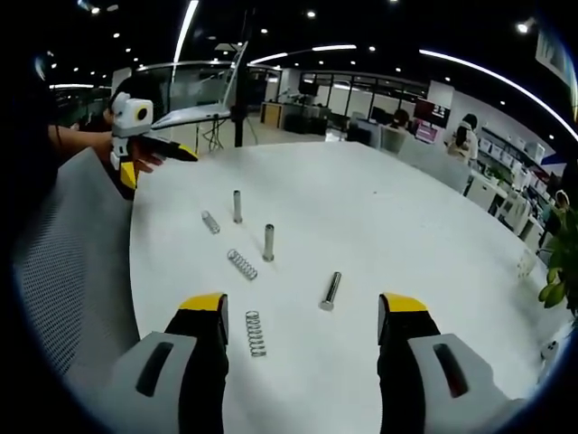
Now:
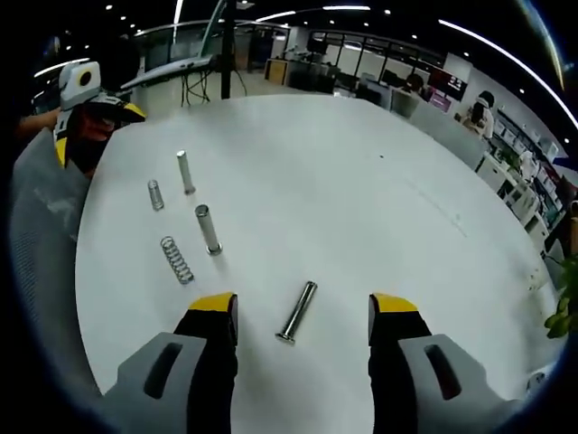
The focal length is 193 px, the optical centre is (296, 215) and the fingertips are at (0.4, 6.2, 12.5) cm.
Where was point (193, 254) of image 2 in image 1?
[253, 261]
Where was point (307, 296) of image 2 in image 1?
[336, 280]
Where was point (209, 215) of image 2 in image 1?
[272, 231]
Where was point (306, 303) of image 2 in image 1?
[336, 284]
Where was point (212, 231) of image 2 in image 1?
[271, 243]
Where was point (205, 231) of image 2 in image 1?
[267, 242]
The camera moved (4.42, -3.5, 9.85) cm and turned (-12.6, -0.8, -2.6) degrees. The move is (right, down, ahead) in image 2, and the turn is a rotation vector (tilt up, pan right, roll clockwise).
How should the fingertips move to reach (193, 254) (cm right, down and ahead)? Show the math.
Match in image 1: (253, 261)
Lens distortion: too large to triangulate
Estimated depth ~ 16.8 cm
Right of the camera ~ -10.1 cm
Down from the camera ~ 3.9 cm
From the fingertips = (right, down, depth) - fingertips = (-10.1, 3.9, 16.8) - (0.4, 6.2, 12.5) = (-10.5, -2.3, 4.3) cm
Would closing now pinch that exact spot? no
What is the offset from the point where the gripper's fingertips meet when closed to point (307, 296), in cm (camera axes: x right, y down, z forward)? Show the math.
Match in image 1: (336, 280)
Lens distortion: small
Without the rotation = (336, 280) rotated by (12.6, 0.8, 2.6) degrees = (335, 237)
Shift in y = 237 - 296 = -59 px
Pixels from centre = 237 - 215 = 22 px
Depth = (focal length * move down - pixels from centre * move ahead) / shift = (193 * (-3.5) - 22 * 9.85) / (-59) = (-675.5 - 216.7) / (-59) = -892.2 / (-59) = 15.1 cm
Right of the camera ~ 0.9 cm
Down from the camera ~ 6.8 cm
From the fingertips = (right, down, depth) - fingertips = (0.9, 6.8, 15.1) - (0.4, 6.2, 12.5) = (0.5, 0.6, 2.6) cm
Would closing now pinch that exact spot? no
